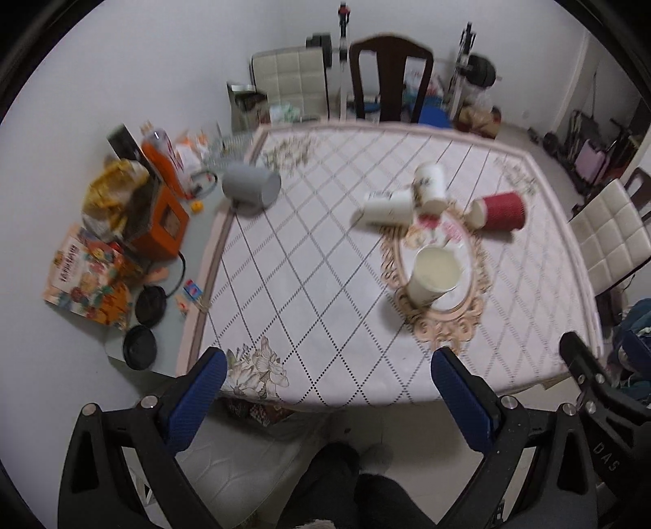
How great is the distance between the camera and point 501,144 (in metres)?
0.601

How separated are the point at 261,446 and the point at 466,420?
0.593m

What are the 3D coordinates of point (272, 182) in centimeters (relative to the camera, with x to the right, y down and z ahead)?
(-11.2, -18.9, 47.5)

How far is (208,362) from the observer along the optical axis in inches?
3.70

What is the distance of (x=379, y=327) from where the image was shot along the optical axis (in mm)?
385

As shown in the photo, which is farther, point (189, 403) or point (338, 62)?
point (338, 62)

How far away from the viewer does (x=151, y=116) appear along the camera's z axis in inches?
18.86

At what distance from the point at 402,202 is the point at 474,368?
0.315 metres

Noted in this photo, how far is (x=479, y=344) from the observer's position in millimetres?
365

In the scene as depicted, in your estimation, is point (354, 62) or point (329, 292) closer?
point (329, 292)

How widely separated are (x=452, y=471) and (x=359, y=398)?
3.110 feet

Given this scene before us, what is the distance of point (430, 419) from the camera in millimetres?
893

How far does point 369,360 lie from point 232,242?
1.126 ft

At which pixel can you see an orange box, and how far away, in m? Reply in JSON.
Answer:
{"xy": [160, 226], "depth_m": 0.411}

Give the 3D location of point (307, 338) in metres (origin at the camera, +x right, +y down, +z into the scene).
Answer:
(-0.031, 0.099, 0.381)

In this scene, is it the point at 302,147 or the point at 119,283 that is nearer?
the point at 119,283

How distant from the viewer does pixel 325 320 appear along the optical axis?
393 millimetres

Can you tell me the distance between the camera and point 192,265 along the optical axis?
462 millimetres
